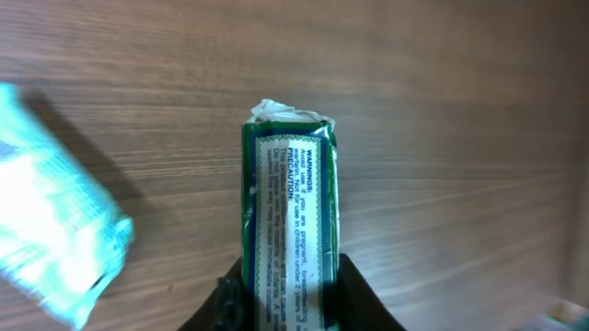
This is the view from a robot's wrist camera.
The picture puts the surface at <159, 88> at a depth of 8.3in.
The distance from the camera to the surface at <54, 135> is 7.3in.
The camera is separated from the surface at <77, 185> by 6.7in.
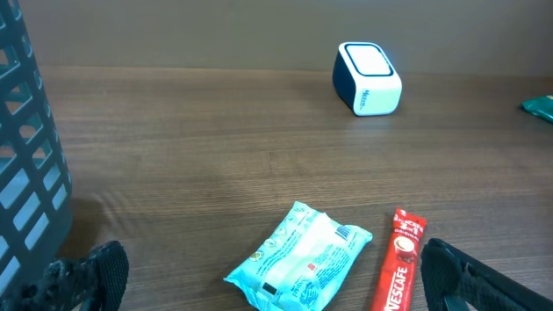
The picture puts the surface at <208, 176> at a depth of 13.4in.
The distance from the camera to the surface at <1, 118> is 6.3in.
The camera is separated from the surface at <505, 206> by 13.7in.
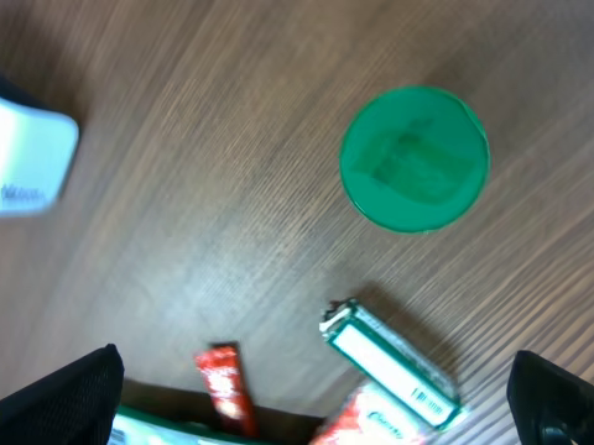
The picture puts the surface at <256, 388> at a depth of 12.9in.
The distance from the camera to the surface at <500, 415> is 10.5in.
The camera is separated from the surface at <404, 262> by 10.6in.
